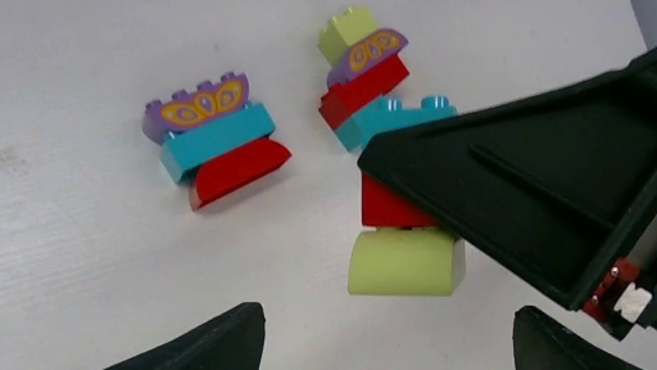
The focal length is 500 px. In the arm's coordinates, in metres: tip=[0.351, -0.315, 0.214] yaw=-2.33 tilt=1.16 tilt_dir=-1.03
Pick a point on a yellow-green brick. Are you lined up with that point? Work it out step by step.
Yellow-green brick: at (347, 28)
Spot straight below the gripper: (233, 338)
Offset right in the image ≈ 0.050 m
Offset up in the image ≈ 0.209 m
Image right, in the arm's axes = (cos(yaw), sin(yaw)) = (cos(-2.33), sin(-2.33)) = (-0.688, -0.725)
Image up, in the arm's axes = (-sin(yaw), cos(yaw)) = (0.725, -0.688)
Move = offset right * image right + offset up * image up = 0.050 * (-0.688, -0.725) + 0.209 * (0.725, -0.688) = (0.117, -0.180) m
New position = tip + move = (0.351, -0.315) + (0.117, -0.180) = (0.468, -0.495) m
Distance to move = sqrt(0.117^2 + (-0.180)^2) = 0.215 m
Lined up (within 0.02 m)? 0.215 >= 0.02, so no
